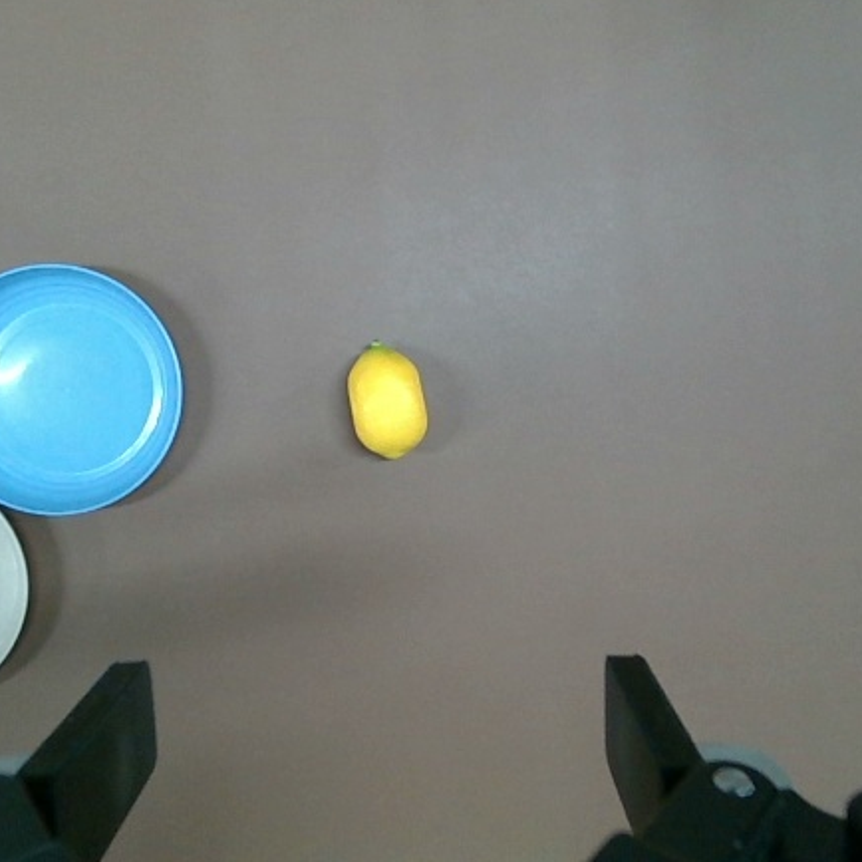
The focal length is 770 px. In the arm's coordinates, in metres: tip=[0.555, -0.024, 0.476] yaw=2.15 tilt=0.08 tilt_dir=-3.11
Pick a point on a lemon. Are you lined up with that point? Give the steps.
Lemon: pixel (386, 404)
Where the gripper would land: (388, 442)
Gap right in the image ≈ -0.001 m
Gap up in the image ≈ 0.029 m
Image right, in the arm's axes = (cos(yaw), sin(yaw)) = (cos(2.15), sin(2.15)) = (-0.547, 0.837)
Image up, in the arm's axes = (-sin(yaw), cos(yaw)) = (-0.837, -0.547)
Move = gap right · image right + gap up · image up = -0.001 · (-0.547, 0.837) + 0.029 · (-0.837, -0.547) = (-0.024, -0.017) m
Target = tip + move = (0.555, -0.024) + (-0.024, -0.017) = (0.531, -0.041) m
Distance to move = √((-0.024)² + (-0.017)²) = 0.029 m
Lined up (within 0.02 m)? 0.029 ≥ 0.02, so no
